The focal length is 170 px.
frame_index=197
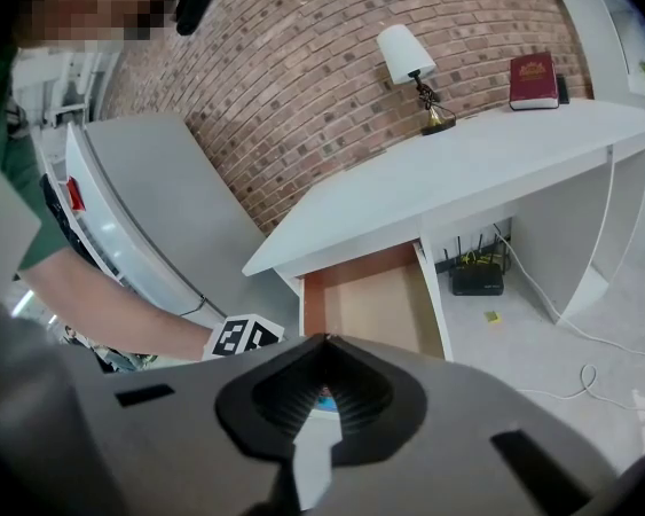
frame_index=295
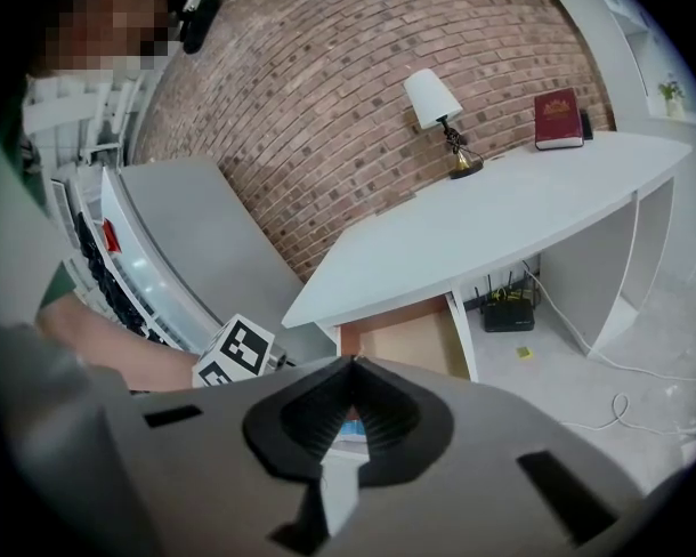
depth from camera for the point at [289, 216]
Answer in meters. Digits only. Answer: 0.852
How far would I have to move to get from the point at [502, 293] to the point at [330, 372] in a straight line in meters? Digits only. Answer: 1.087
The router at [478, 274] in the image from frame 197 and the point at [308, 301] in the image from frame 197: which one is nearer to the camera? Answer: point at [308, 301] in the image from frame 197
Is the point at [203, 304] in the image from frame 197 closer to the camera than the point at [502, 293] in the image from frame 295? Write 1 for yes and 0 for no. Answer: 1
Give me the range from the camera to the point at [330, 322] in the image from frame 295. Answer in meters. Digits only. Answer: 0.402
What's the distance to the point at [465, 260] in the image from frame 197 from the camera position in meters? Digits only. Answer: 0.784
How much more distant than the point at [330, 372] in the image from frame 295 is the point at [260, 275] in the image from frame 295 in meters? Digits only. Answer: 0.682
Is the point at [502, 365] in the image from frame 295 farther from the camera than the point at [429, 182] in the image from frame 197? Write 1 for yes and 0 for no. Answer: 1
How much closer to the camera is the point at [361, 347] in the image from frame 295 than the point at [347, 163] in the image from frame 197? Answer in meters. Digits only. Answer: 0.199
